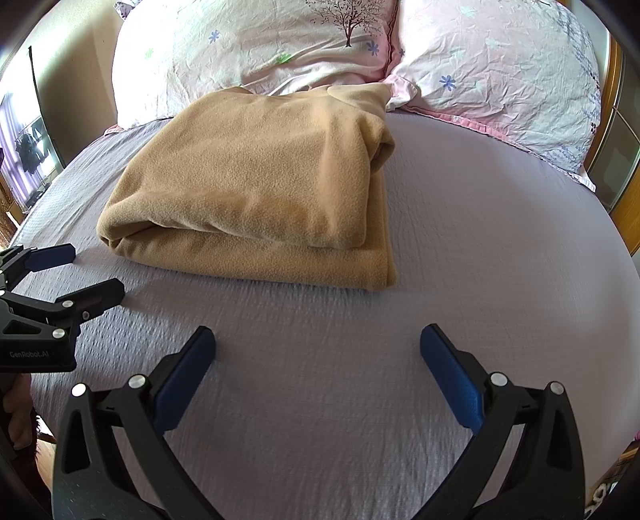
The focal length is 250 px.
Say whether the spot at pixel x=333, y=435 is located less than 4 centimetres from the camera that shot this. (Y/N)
N

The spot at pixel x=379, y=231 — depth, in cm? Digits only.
11.9

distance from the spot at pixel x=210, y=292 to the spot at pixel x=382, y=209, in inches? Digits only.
4.1

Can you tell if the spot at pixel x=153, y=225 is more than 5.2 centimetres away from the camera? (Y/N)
Y

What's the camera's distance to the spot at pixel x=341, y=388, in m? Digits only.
0.099

